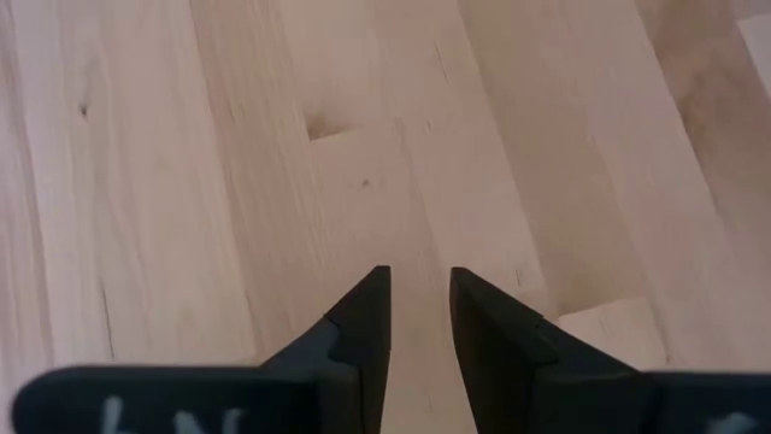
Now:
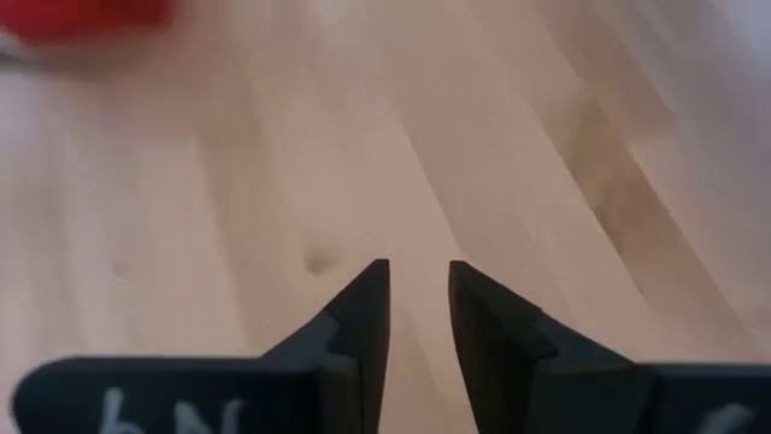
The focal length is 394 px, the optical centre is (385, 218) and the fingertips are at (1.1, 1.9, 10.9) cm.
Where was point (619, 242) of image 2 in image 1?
[699, 140]
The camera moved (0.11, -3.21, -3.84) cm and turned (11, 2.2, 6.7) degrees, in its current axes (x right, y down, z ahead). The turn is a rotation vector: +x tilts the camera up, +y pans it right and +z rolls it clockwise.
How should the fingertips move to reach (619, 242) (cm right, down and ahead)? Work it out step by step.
Match in image 1: (699, 140)
Lens distortion: small
With the camera's turn undone = (699, 140) rotated by (-11, -2.2, -6.7) degrees = (661, 185)
Shift in y = 185 - 242 = -57 px
Pixels from centre = 185 - 218 = -33 px
Depth = (focal length × move down - pixels from centre × move ahead) / shift = (394 × (-3.21) - (-33) × (-3.84)) / (-57) = (-1264.74 - 126.72) / (-57) = -1391.46 / (-57) = 24.4 cm
Right of the camera ≈ 14.7 cm
Down from the camera ≈ 1.5 cm
From the fingertips = (right, down, depth) - fingertips = (14.7, 1.5, 24.4) - (1.1, 1.9, 10.9) = (13.6, -0.4, 13.5) cm
Between the fingers? no
